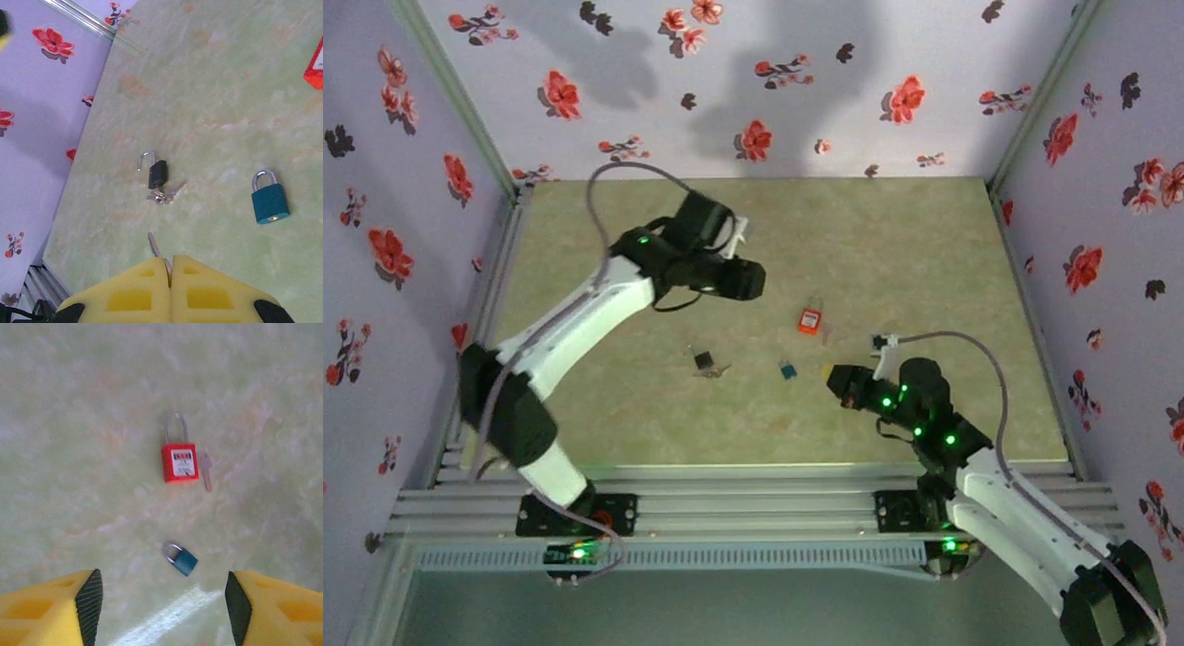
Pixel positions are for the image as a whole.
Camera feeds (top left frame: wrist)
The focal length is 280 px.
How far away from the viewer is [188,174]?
30.9cm

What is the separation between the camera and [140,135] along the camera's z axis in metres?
0.443

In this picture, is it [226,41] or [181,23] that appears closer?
[226,41]

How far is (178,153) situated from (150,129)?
0.097 m

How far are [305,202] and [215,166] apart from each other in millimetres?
101

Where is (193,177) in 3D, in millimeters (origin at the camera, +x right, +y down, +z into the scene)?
(35, 18, 301)

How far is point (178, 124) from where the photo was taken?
36.3 cm

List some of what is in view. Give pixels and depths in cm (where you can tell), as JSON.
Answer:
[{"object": "silver key", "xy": [154, 246]}, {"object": "black padlock", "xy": [157, 172], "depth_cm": 34.0}, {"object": "small teal padlock", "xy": [269, 198], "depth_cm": 20.3}]

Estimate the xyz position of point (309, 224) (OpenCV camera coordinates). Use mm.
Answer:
(101, 43, 183)

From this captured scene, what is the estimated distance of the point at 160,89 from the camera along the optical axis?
0.444 meters

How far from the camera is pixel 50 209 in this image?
76.8 cm

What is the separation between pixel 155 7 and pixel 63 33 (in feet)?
1.164

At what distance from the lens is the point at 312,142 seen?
0.202 metres

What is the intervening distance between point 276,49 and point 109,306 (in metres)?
0.274

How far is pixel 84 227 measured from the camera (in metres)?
0.510

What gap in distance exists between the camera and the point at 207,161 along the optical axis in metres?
0.292

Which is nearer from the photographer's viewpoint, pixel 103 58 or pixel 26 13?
pixel 26 13

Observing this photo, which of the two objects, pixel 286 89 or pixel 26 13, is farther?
pixel 26 13
